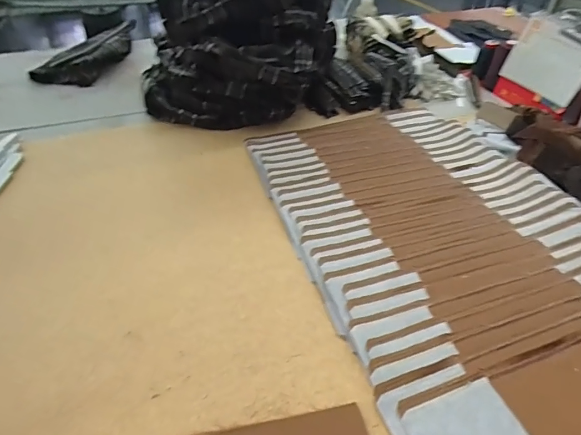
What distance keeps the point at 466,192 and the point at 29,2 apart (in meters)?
1.725

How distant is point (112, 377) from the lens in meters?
0.430

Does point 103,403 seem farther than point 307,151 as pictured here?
No

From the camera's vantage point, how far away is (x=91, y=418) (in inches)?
15.42

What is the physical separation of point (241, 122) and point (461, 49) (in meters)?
0.664

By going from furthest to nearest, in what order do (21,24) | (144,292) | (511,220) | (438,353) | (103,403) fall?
(21,24) > (511,220) > (144,292) > (438,353) > (103,403)

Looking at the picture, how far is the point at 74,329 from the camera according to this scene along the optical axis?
46.6cm

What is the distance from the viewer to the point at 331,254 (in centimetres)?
55.5

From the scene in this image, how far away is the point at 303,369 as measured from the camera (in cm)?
44.9

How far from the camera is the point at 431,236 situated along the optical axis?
60.2 centimetres

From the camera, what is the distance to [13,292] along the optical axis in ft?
1.682

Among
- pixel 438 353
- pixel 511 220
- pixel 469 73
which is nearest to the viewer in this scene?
pixel 438 353

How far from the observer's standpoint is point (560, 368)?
0.451 meters

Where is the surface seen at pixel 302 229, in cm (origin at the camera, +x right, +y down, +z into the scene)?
(1.7, 1.7, 59.5)

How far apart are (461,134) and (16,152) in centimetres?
80.4

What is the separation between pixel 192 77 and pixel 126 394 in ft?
1.769

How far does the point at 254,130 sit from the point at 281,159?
0.128m

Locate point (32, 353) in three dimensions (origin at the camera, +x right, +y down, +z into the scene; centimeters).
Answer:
(-28.4, 14.9, 44.1)

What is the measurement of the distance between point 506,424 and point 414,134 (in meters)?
0.536

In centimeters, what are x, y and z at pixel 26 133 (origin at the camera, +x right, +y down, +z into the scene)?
(-43.4, -13.8, 65.5)

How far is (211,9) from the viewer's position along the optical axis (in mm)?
667

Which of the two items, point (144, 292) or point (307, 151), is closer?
point (144, 292)

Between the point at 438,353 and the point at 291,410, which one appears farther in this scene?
the point at 438,353
